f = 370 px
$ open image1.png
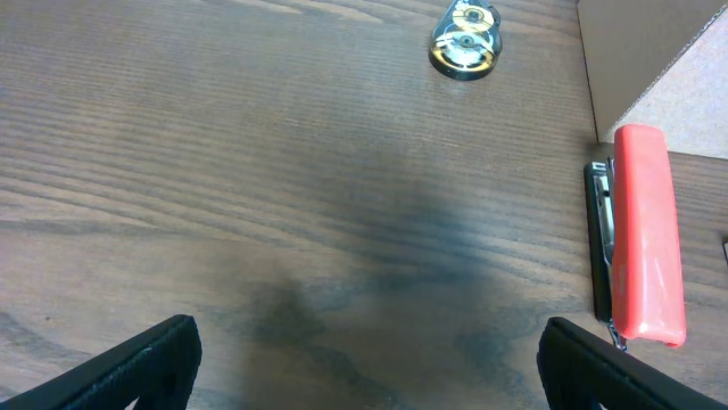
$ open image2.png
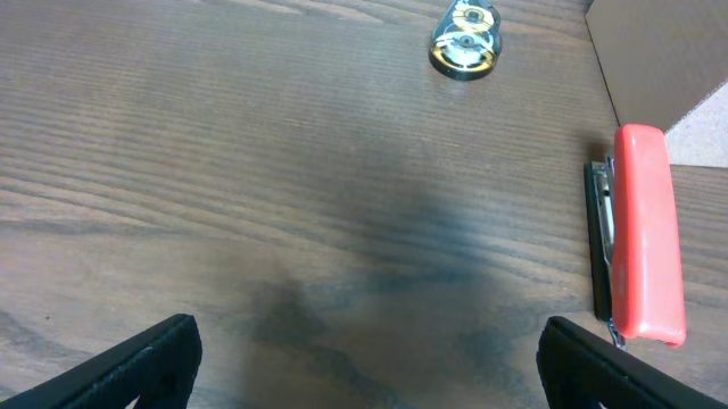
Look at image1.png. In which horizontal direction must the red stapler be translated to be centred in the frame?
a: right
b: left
b
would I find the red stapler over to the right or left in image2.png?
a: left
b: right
b
